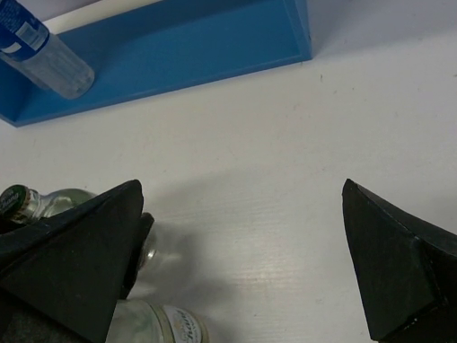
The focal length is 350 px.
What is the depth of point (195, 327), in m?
0.31
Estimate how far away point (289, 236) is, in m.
0.35
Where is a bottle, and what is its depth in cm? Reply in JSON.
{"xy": [7, 27], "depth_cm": 43.8}
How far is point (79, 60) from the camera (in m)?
0.54
